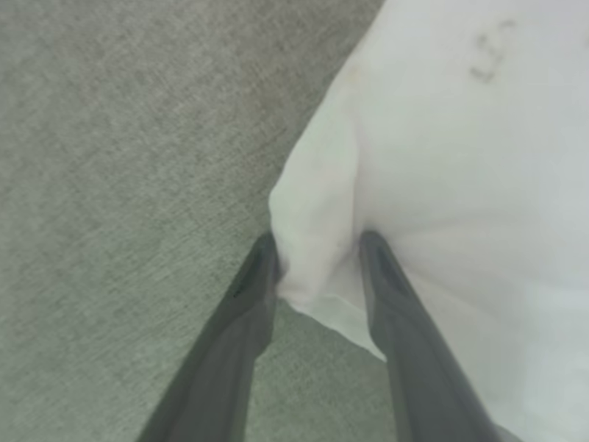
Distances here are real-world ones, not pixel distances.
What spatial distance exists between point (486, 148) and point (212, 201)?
74 mm

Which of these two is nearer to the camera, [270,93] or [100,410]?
[270,93]

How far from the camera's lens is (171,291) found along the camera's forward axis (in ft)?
0.342

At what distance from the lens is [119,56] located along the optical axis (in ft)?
0.308

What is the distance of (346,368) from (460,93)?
3.20 inches

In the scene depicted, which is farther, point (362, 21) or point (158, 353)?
point (158, 353)

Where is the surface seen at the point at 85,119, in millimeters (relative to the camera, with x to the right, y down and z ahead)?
(-54, -27, 99)

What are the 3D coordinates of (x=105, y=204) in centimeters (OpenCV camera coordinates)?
(-5.1, -0.4, 10.2)

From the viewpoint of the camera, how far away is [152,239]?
102 mm

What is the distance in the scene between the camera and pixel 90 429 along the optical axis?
0.398 ft

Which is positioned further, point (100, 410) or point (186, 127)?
point (100, 410)

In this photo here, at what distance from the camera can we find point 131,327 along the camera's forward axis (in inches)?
4.30

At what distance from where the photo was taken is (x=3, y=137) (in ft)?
0.344

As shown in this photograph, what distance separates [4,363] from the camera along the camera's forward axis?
0.399 feet

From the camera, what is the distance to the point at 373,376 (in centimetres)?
9.9

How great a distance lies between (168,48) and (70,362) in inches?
3.81

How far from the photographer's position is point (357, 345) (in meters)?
0.098

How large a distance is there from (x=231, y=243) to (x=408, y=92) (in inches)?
2.42

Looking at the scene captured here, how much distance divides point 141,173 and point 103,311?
43mm

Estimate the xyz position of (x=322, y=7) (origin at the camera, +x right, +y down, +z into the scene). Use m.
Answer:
(0.006, -0.049, 0.082)

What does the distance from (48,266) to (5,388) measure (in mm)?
50
